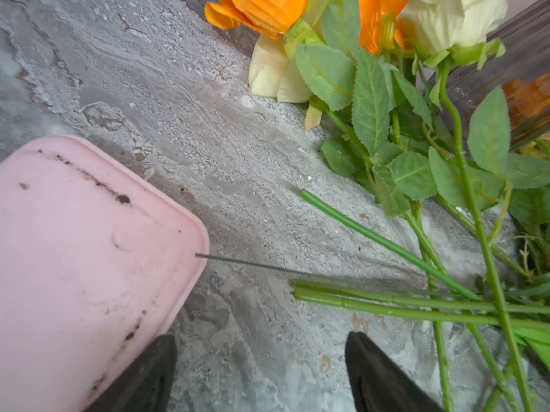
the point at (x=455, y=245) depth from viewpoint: 21.1 cm.
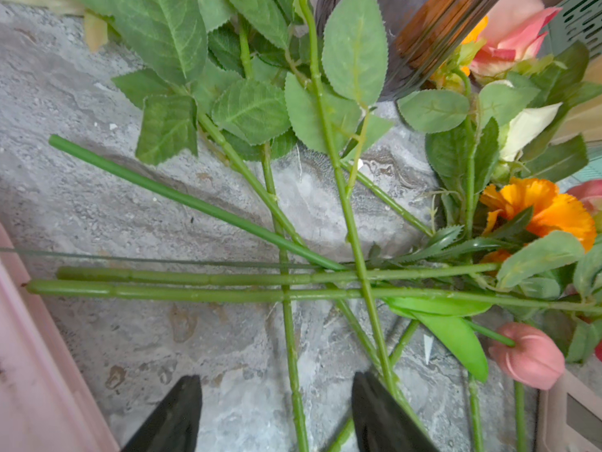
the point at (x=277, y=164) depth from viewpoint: 17.4 cm.
